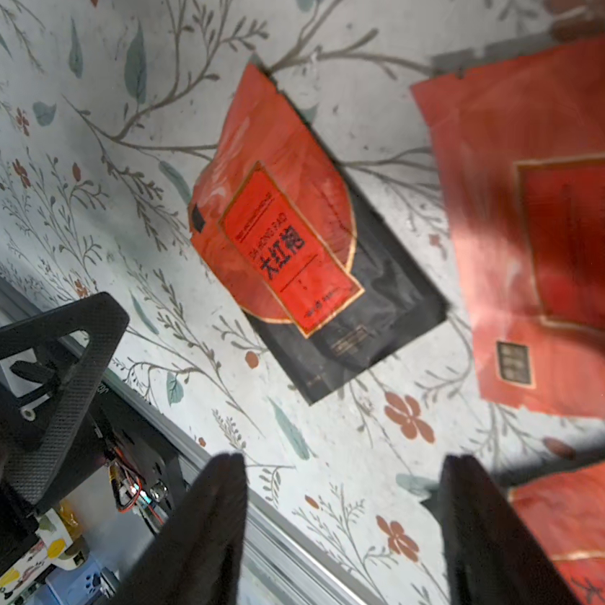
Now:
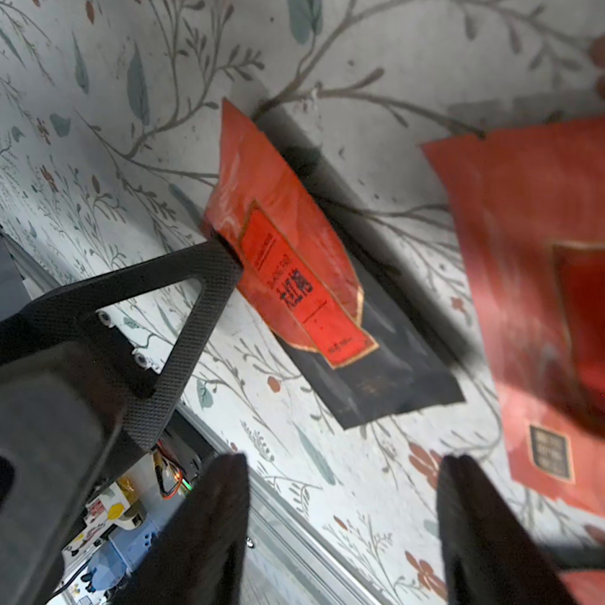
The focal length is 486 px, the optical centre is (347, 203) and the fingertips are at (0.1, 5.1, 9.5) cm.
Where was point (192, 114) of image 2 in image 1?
[192, 88]
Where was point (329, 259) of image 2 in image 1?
[328, 208]
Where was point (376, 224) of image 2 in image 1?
[365, 174]
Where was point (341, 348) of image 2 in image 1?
[323, 304]
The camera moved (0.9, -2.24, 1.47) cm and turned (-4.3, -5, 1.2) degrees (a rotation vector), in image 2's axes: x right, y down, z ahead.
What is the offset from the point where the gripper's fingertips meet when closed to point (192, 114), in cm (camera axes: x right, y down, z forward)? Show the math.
Match in image 1: (192, 88)
Lens distortion: small
Corrected for the turn = (192, 88) rotated by (4.3, 5, -1.2) degrees = (232, 55)
Parallax in y = 55 - 114 = -59 px
Pixels from centre = 55 - 203 = -148 px
Depth = (focal length * move down - pixels from centre * move ahead) / parallax = (486 * (-2.24) - (-148) * 1.47) / (-59) = (-1088.64 - (-217.56)) / (-59) = -871.08 / (-59) = 14.8 cm
Right of the camera ~ -4.7 cm
Down from the camera ~ -2.5 cm
From the fingertips = (right, down, depth) - fingertips = (-4.7, -2.5, 14.8) - (0.1, 5.1, 9.5) = (-4.8, -7.6, 5.3) cm
If I closed now, would that point be between the fingertips? no
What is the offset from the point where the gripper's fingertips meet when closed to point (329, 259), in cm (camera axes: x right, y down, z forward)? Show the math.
Match in image 1: (328, 208)
Lens distortion: small
Corrected for the turn = (328, 208) rotated by (4.3, 5, -1.2) degrees = (370, 171)
Parallax in y = 171 - 259 = -88 px
Pixels from centre = 171 - 203 = -32 px
Depth = (focal length * move down - pixels from centre * move ahead) / parallax = (486 * (-2.24) - (-32) * 1.47) / (-88) = (-1088.64 - (-47.04)) / (-88) = -1041.6 / (-88) = 11.8 cm
Right of the camera = (x - centre x) * depth / focal length = (329 - 347) * 11.8 / 486 = -0.4 cm
Down from the camera = (y - centre y) * depth / focal length = (259 - 203) * 11.8 / 486 = 1.4 cm
From the fingertips = (right, down, depth) - fingertips = (-0.4, 1.4, 11.8) - (0.1, 5.1, 9.5) = (-0.5, -3.7, 2.3) cm
If I closed now, would that point be between the fingertips? no
